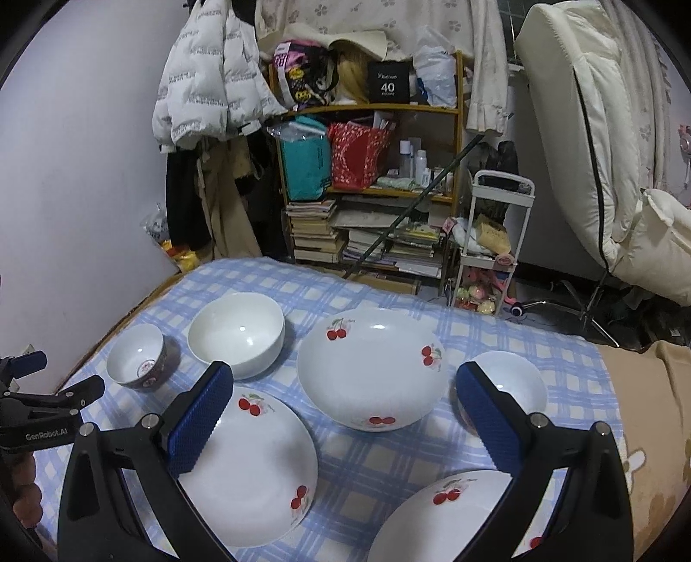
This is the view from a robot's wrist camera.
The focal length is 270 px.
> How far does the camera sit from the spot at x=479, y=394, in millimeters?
82 millimeters
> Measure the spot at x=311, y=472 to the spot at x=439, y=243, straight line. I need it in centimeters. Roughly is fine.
101 centimeters
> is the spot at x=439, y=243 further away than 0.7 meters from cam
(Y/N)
Y
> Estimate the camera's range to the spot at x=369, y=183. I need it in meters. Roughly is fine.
0.95 meters
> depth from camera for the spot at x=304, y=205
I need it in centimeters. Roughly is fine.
103 centimeters
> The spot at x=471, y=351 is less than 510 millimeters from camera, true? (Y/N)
Y
